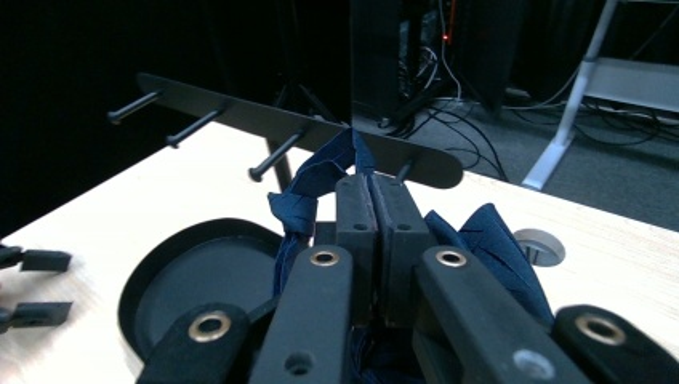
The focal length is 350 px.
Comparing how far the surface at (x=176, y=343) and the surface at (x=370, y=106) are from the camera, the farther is the surface at (x=370, y=106).
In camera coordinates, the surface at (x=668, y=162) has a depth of 135 centimetres.
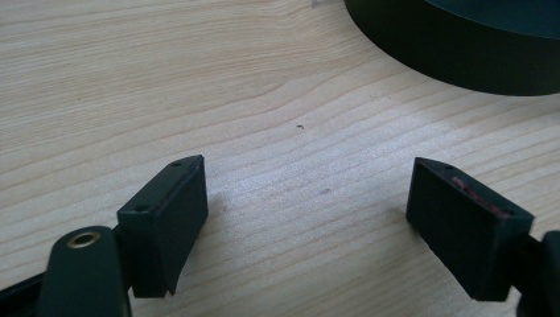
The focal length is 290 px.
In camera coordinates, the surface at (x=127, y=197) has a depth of 11 centimetres.
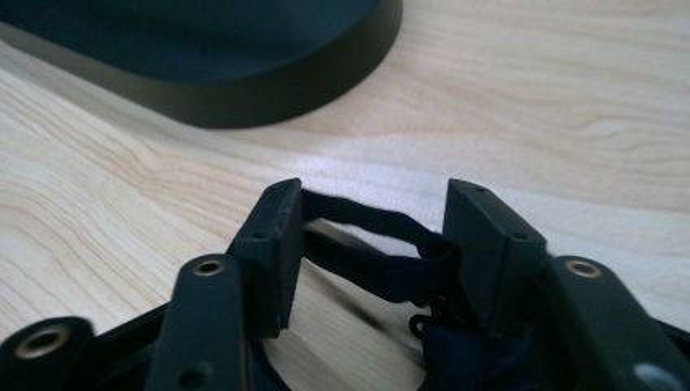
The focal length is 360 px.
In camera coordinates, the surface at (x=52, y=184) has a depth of 16 centimetres.
